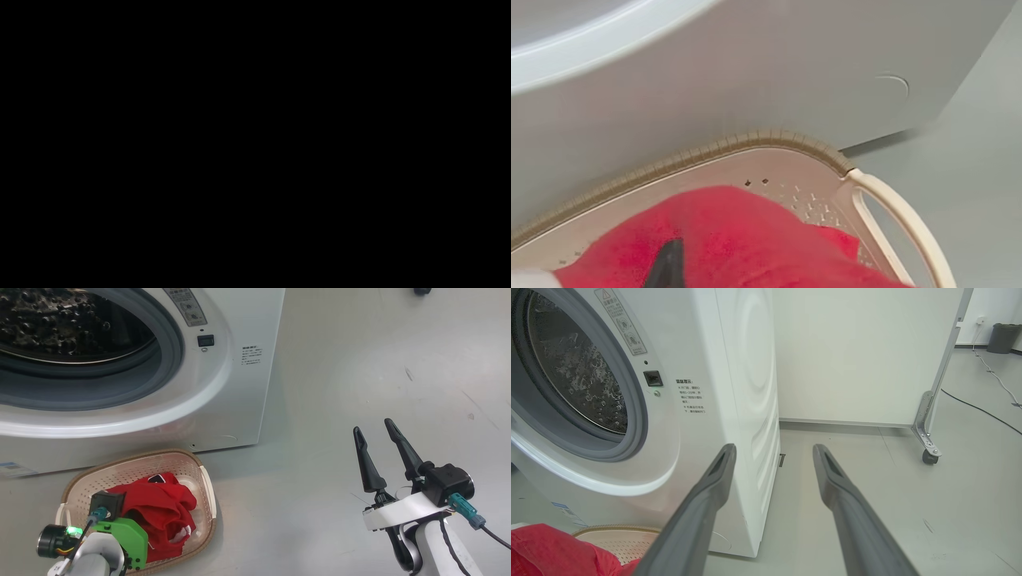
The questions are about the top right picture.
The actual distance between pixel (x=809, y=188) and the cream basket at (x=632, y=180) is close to 5 inches.
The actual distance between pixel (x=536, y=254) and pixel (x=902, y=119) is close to 12 inches.
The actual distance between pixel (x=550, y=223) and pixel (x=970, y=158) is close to 16 inches.
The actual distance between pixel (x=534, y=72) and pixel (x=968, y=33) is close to 10 inches.
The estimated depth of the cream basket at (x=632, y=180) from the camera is 11 inches.
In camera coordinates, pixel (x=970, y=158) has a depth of 19 inches.
